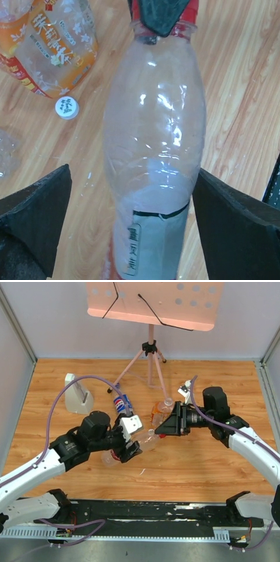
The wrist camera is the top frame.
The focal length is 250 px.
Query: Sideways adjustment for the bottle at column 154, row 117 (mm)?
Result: right: 11
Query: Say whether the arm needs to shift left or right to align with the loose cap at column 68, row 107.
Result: left
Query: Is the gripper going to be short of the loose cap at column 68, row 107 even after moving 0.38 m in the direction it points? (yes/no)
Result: no
